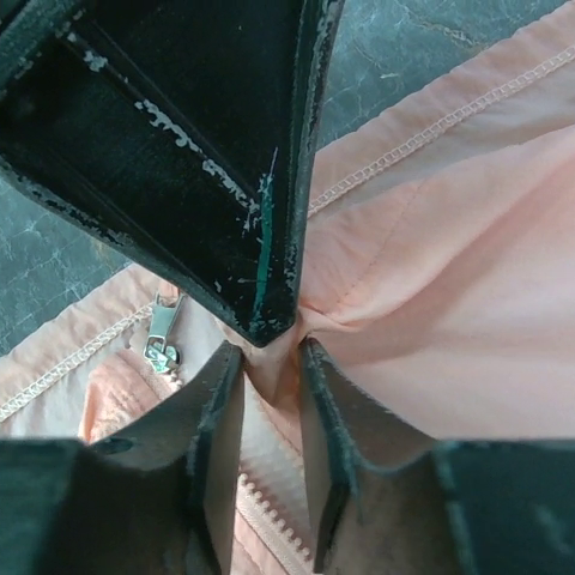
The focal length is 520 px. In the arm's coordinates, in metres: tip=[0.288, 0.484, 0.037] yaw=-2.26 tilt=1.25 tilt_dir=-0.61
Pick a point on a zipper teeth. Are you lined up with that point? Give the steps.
Zipper teeth: at (291, 551)
Where the gripper would land if lowered straight down: (270, 347)
Gap right in the picture ≈ 0.000 m
Gap up in the picture ≈ -0.055 m
Picture right, in the arm's axes = (cos(yaw), sin(yaw)) = (cos(-2.26), sin(-2.26)) = (-0.636, -0.772)
Picture up, in the arm's axes = (-sin(yaw), cos(yaw)) = (0.772, -0.636)
Move = gap right × picture right + gap up × picture up = 0.000 × (-0.636, -0.772) + (-0.055) × (0.772, -0.636) = (-0.042, 0.035) m
Goal = tip + move = (0.288, 0.484) + (-0.042, 0.035) = (0.246, 0.519) m
Length of the move = √((-0.042)² + 0.035²) = 0.055 m
Lined up (within 0.02 m)? 0.055 ≥ 0.02, so no
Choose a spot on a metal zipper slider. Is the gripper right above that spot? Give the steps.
Metal zipper slider: at (161, 353)
Where the gripper would land if lowered straight down: (270, 347)
Gap right in the picture ≈ -0.046 m
Gap up in the picture ≈ 0.007 m
Picture right, in the arm's axes = (cos(yaw), sin(yaw)) = (cos(-2.26), sin(-2.26)) = (-0.636, -0.772)
Picture up, in the arm's axes = (-sin(yaw), cos(yaw)) = (0.772, -0.636)
Move = gap right × picture right + gap up × picture up = -0.046 × (-0.636, -0.772) + 0.007 × (0.772, -0.636) = (0.035, 0.031) m
Goal = tip + move = (0.288, 0.484) + (0.035, 0.031) = (0.323, 0.515) m
Length of the move = √(0.035² + 0.031²) = 0.047 m
Lined up (within 0.02 m)? 0.047 ≥ 0.02, so no
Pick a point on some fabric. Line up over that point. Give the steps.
Fabric: at (545, 286)
Where the gripper would land if lowered straight down: (270, 347)
Gap right in the picture ≈ 0.079 m
Gap up in the picture ≈ 0.017 m
Picture right, in the arm's axes = (cos(yaw), sin(yaw)) = (cos(-2.26), sin(-2.26)) = (-0.636, -0.772)
Picture up, in the arm's axes = (-sin(yaw), cos(yaw)) = (0.772, -0.636)
Move = gap right × picture right + gap up × picture up = 0.079 × (-0.636, -0.772) + 0.017 × (0.772, -0.636) = (-0.037, -0.072) m
Goal = tip + move = (0.288, 0.484) + (-0.037, -0.072) = (0.251, 0.412) m
Length of the move = √((-0.037)² + (-0.072)²) = 0.081 m
Lined up before the move (within 0.02 m)? 0.081 ≥ 0.02, so no
